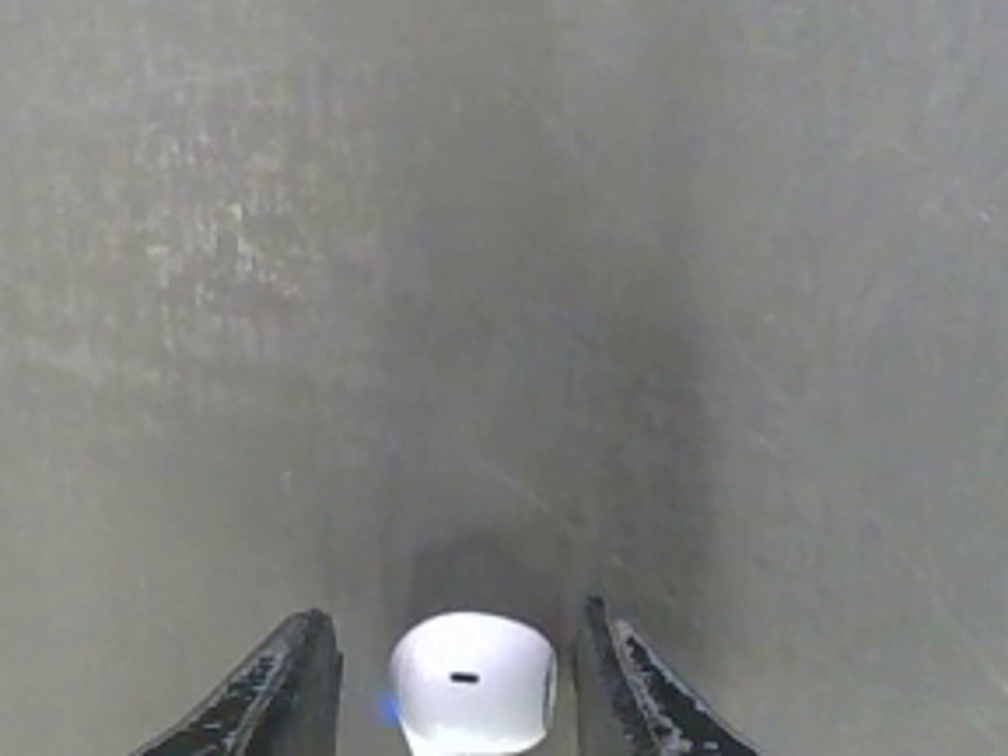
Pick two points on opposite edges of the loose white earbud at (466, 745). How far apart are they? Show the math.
Actual size ≈ 1.5 cm
Edge pixels: (407, 745), (540, 745)
Size in pixels = 540 − 407 = 133 px
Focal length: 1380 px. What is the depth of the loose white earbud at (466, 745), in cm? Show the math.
Depth = focal length × actual size / size in pixels = 1380 × 1.5 / 133 = 15.6 cm
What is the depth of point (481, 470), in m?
0.151
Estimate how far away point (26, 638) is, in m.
0.171
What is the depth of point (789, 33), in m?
0.134
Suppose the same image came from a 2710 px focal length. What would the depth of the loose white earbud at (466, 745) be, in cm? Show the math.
Depth = focal length × actual size / size in pixels = 2710 × 1.5 / 133 = 30.6 cm
